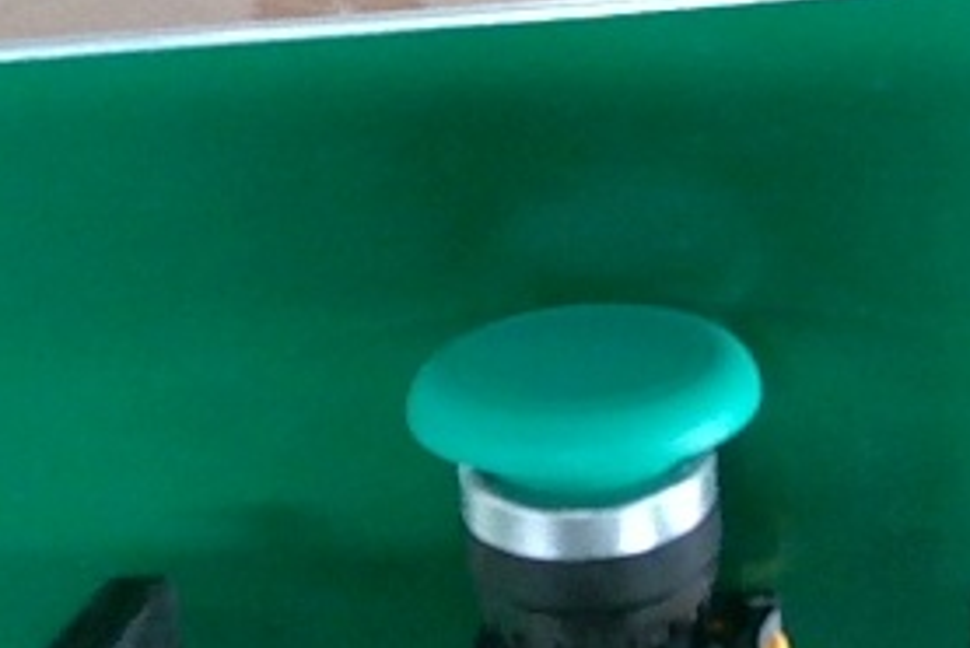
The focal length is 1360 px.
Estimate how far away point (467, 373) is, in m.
0.15
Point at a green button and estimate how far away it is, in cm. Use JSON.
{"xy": [586, 401], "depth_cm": 14.6}
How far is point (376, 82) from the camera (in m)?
0.17
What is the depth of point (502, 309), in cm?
16.8
